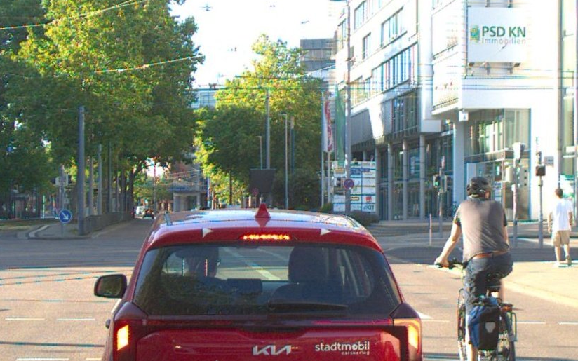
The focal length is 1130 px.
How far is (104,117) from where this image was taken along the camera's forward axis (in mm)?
64795

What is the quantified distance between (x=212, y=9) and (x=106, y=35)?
2577 centimetres

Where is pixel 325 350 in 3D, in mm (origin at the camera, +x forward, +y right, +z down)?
(5079, 167, 727)

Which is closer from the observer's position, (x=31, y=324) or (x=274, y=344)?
(x=274, y=344)

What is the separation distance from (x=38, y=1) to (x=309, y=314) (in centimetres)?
7774

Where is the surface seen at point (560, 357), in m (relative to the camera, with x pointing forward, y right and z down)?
(11.87, 2.85, 1.78)

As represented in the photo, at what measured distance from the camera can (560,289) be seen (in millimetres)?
20612

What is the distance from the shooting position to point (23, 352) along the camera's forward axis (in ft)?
38.7

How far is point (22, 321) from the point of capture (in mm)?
14864

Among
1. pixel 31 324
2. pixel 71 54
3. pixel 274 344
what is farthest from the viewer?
pixel 71 54

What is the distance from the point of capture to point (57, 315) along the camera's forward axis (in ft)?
51.5

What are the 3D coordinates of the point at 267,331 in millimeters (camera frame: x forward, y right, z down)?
(5138, -96, 655)

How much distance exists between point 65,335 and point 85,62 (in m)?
52.5

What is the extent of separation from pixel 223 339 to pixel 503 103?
6368 centimetres

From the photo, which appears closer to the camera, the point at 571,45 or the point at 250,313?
the point at 250,313

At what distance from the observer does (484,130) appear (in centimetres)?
7136

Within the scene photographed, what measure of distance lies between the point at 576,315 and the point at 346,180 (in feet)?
143

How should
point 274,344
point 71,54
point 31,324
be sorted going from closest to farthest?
1. point 274,344
2. point 31,324
3. point 71,54

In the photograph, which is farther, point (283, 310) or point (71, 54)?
point (71, 54)

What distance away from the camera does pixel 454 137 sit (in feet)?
249

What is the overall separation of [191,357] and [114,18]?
2396 inches

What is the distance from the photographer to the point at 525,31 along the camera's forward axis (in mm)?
67202

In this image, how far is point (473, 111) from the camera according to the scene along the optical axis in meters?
73.7
